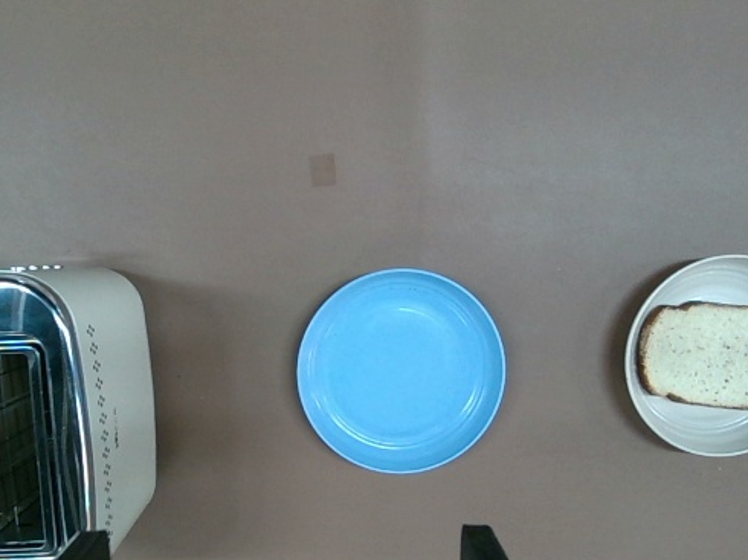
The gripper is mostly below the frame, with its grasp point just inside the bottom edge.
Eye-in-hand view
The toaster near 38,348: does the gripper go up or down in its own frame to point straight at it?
up
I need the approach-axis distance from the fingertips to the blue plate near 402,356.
around 412 millimeters
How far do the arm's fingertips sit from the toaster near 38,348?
around 298 millimeters
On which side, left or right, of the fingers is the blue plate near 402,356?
right
